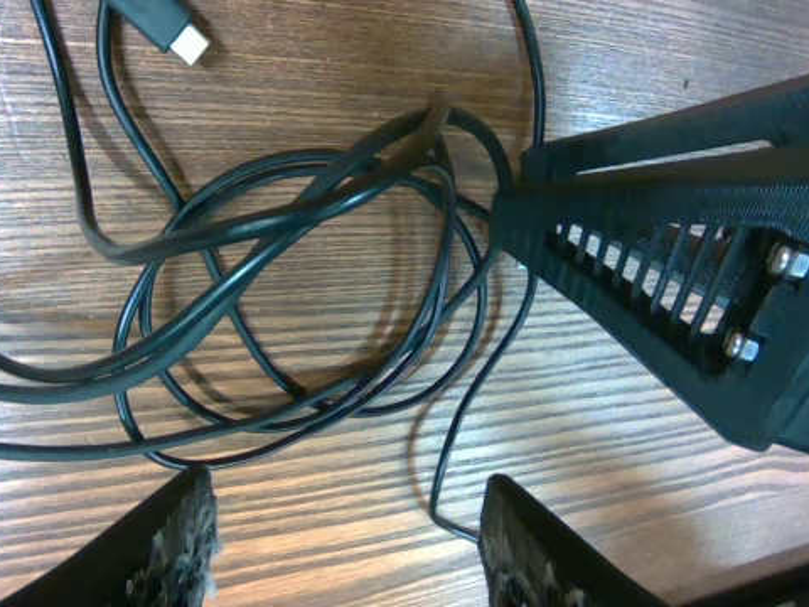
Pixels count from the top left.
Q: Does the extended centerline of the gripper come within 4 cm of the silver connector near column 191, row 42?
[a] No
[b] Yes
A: [a] No
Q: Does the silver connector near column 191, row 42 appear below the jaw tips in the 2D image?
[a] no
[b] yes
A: [a] no
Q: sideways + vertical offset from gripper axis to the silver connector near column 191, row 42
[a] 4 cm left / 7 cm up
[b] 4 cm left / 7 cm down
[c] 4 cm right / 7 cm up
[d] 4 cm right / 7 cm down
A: [a] 4 cm left / 7 cm up
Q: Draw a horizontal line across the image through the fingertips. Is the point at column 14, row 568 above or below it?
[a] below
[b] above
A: [a] below
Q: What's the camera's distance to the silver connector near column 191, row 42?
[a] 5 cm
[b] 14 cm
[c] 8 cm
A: [b] 14 cm
